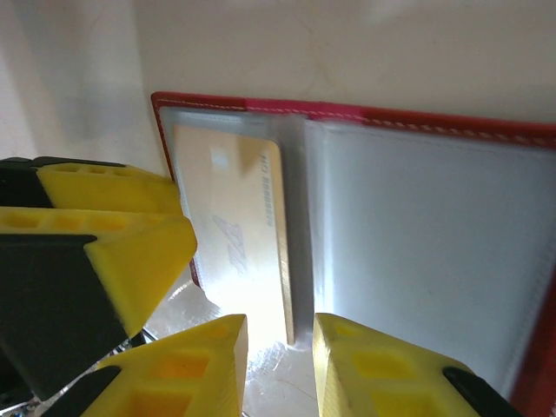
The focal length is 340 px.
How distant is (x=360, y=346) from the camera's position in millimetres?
71

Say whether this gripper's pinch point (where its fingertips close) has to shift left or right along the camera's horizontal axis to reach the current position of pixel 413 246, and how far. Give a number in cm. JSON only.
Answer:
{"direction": "right", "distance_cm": 3.4}

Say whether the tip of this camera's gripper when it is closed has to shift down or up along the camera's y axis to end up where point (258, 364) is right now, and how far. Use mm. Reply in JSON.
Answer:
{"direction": "down", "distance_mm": 54}

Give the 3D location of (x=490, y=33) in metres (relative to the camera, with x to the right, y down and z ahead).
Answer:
(0.041, -0.033, 0.064)

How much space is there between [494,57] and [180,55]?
10.2cm

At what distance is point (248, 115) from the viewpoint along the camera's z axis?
108mm

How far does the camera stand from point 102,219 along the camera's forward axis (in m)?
0.113

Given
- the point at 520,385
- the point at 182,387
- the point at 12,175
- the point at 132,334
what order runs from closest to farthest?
1. the point at 182,387
2. the point at 520,385
3. the point at 132,334
4. the point at 12,175

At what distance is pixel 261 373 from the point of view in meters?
0.194

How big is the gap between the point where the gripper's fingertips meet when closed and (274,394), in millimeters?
124

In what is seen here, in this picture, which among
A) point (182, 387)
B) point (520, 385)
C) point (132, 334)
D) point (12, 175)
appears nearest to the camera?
point (182, 387)

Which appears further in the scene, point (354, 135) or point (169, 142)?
point (169, 142)

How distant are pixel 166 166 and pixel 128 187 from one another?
0.022 m

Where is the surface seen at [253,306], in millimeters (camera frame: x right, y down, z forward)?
(-10, 42, 146)

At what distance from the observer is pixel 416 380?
6.0cm

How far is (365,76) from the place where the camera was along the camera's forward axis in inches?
3.27

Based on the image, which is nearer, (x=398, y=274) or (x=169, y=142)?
(x=398, y=274)

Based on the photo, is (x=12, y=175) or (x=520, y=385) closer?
(x=520, y=385)

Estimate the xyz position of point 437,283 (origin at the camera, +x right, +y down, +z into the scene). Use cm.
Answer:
(4.2, 1.9, 8.8)

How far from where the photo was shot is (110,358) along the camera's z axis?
2.64 inches

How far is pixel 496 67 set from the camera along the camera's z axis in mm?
65

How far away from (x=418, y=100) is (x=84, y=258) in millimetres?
96

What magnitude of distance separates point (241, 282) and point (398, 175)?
85 mm

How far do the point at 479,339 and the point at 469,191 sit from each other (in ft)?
0.129

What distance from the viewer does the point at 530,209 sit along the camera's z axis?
66 millimetres

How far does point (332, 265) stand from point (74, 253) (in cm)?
7.5

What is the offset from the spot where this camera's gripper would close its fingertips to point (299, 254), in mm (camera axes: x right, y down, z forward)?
(6, -18, 21)
